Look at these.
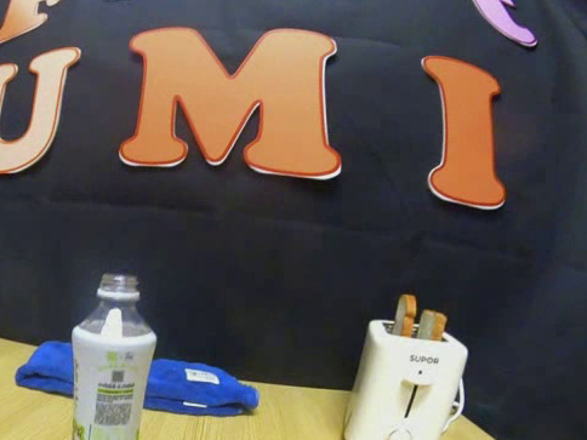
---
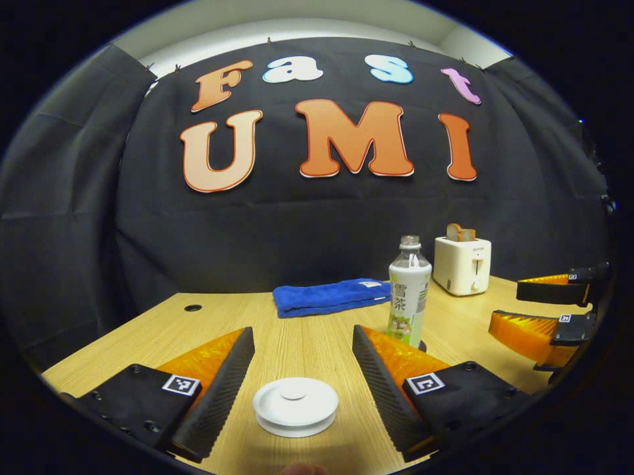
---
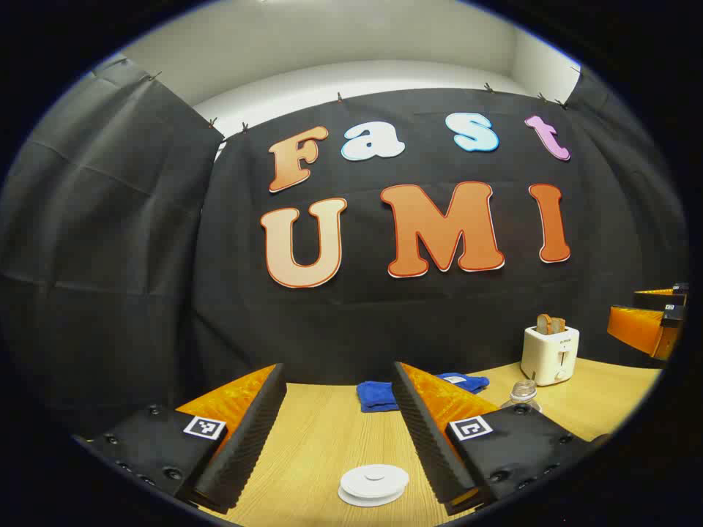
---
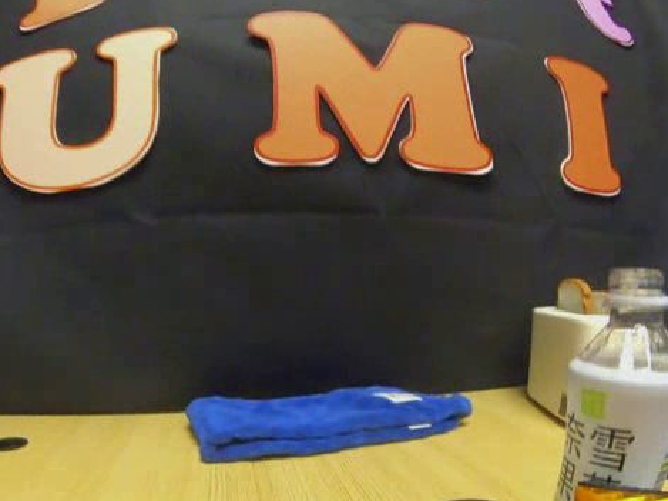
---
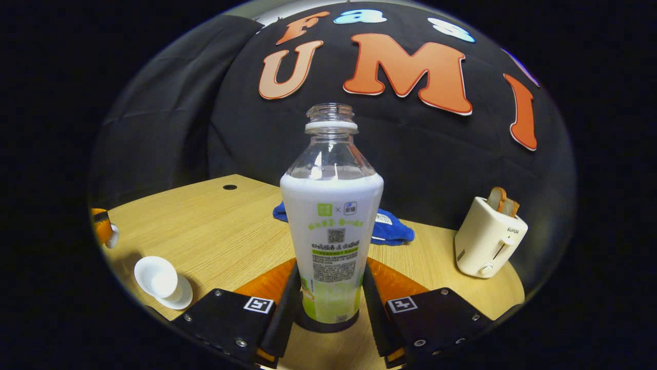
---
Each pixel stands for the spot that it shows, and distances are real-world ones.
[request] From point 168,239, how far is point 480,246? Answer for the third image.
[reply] around 1021 mm
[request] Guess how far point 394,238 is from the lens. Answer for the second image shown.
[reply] around 663 mm
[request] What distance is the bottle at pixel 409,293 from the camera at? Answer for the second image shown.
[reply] around 253 mm
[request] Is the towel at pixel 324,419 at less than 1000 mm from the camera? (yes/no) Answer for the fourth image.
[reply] yes
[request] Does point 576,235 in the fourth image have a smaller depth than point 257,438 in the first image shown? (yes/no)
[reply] no
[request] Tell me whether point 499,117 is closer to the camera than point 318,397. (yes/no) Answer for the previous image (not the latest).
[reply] no
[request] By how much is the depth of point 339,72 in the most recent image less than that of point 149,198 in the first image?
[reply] 231 mm
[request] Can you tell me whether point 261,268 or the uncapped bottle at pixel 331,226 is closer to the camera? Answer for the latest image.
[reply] the uncapped bottle at pixel 331,226
